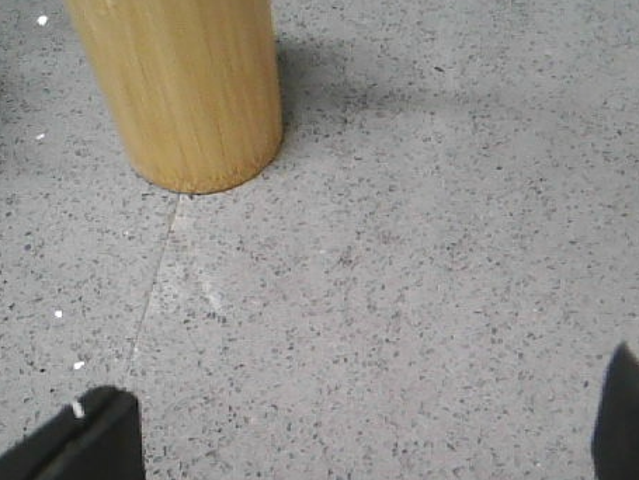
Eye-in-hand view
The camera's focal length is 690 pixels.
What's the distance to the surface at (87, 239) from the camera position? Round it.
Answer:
33 cm
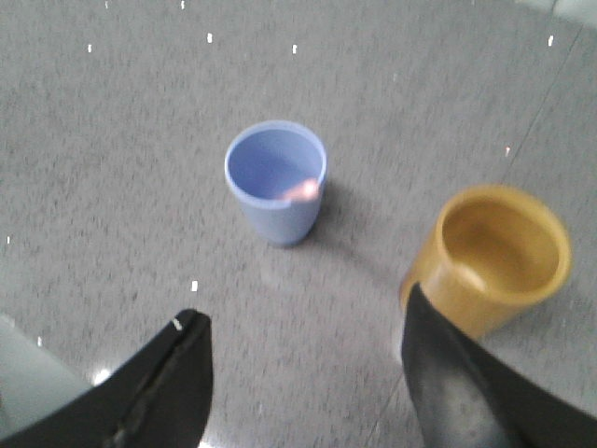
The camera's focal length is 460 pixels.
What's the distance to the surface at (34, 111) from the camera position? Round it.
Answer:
52 cm
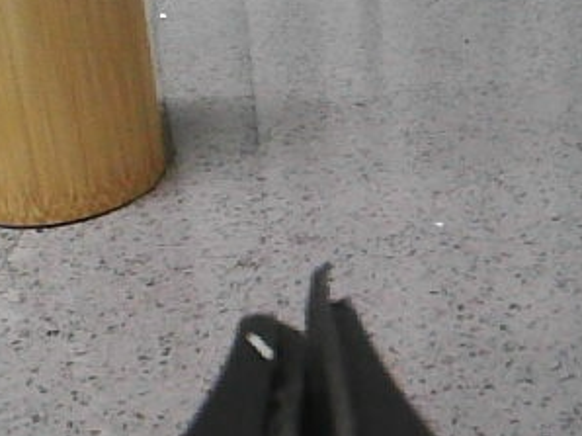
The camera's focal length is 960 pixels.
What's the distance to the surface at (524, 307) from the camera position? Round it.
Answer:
28 cm
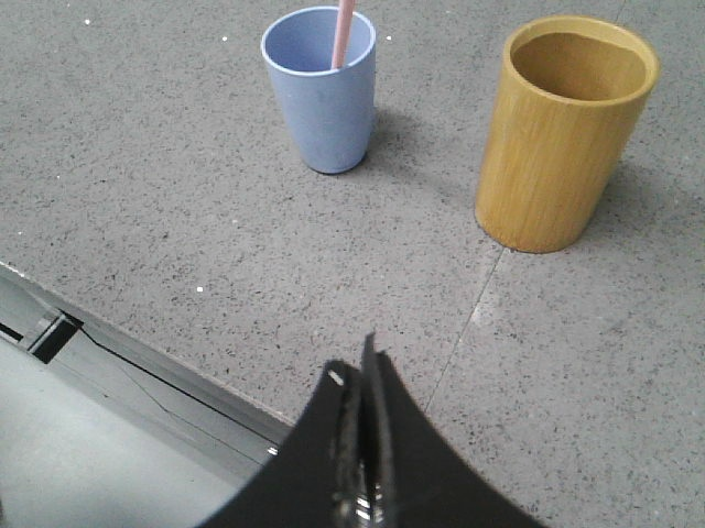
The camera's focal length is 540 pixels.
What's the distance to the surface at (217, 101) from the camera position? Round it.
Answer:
51 cm
